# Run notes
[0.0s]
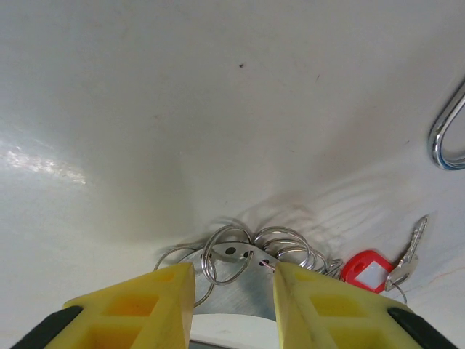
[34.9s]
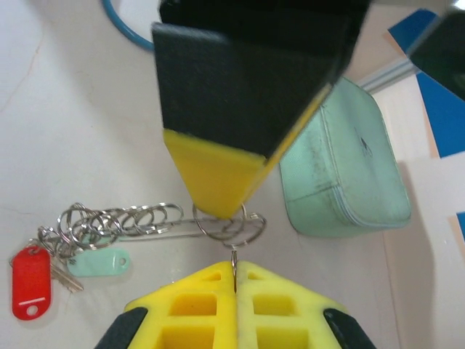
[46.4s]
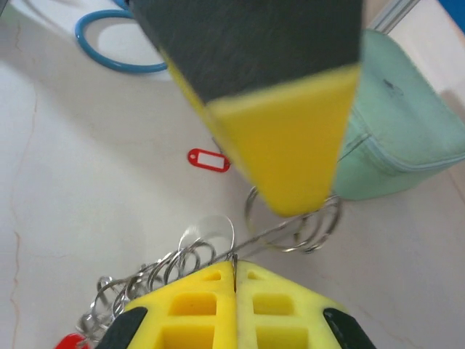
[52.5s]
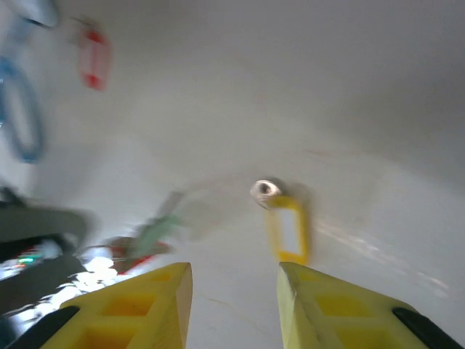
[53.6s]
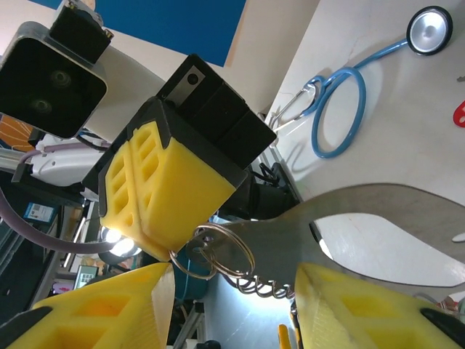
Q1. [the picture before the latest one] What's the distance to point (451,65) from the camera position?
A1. 4.4 in or so.

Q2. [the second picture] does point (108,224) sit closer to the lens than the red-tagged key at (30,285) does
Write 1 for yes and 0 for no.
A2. 0

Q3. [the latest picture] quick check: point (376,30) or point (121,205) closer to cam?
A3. Point (121,205).

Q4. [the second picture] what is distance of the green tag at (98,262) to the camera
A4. 9.1 in or so.

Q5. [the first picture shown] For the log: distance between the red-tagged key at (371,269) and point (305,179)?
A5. ~3.4 in

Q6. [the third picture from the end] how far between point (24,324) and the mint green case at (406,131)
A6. 16.5 in or so.

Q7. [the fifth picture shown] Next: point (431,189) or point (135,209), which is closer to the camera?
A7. Point (135,209) is closer.

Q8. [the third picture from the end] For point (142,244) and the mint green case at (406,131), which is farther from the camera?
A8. The mint green case at (406,131) is more distant.

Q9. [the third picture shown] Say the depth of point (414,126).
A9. The depth is 14.4 in.

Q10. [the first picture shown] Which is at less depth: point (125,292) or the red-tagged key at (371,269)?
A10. It looks like point (125,292) is nearer.

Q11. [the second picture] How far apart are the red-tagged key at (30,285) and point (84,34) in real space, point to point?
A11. About 9.4 in, straight-line.

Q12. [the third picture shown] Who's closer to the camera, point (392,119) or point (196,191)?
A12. That would be point (196,191).

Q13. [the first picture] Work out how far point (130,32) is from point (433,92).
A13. approx 4.0 in

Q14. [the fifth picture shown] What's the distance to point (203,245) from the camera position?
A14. Depth: 4.4 in.

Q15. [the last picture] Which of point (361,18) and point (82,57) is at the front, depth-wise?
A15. That's point (82,57).

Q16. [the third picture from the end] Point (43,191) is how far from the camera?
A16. Estimated at 9.4 in.

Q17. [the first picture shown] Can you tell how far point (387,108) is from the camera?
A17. Estimated at 3.9 in.

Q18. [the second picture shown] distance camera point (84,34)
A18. The depth is 11.3 in.

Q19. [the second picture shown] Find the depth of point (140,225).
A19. Point (140,225) sits about 10.4 in away.

